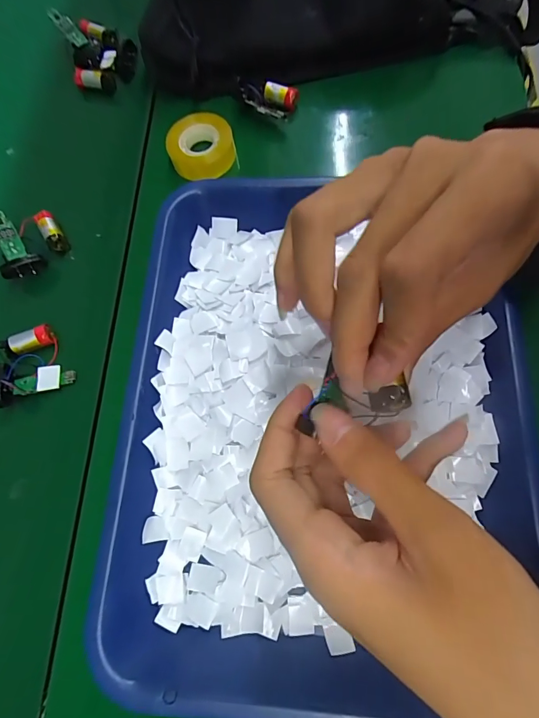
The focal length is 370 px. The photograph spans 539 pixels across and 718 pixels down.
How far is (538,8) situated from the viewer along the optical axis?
1.246 feet

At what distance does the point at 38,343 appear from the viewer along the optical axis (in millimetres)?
292

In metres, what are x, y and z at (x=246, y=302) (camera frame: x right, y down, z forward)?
(-0.017, -0.041, 0.273)

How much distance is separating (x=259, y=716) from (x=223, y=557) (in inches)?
3.02

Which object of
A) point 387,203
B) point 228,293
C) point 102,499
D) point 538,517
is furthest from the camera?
point 102,499

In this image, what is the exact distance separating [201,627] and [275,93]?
42.3 centimetres

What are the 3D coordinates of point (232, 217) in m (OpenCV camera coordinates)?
(-0.030, -0.113, 0.301)

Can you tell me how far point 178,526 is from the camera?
239 millimetres

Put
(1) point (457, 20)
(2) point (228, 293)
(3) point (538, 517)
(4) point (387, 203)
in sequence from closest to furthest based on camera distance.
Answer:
(4) point (387, 203), (3) point (538, 517), (2) point (228, 293), (1) point (457, 20)

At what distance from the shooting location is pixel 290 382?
0.784 feet

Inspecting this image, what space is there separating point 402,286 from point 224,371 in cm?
15.5

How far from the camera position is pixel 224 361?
25.1cm

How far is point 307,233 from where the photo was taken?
0.135 meters

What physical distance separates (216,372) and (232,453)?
0.180 ft

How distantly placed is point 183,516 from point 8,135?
0.401m

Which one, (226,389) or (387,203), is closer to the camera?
(387,203)

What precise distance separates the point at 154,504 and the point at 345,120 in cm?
35.5

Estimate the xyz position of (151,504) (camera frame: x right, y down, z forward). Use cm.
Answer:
(-7.5, 9.3, 24.0)

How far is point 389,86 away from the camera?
14.61 inches

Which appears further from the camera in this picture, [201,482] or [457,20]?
[457,20]

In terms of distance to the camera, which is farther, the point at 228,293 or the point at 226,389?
the point at 228,293

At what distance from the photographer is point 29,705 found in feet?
0.803

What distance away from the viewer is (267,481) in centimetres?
14.9
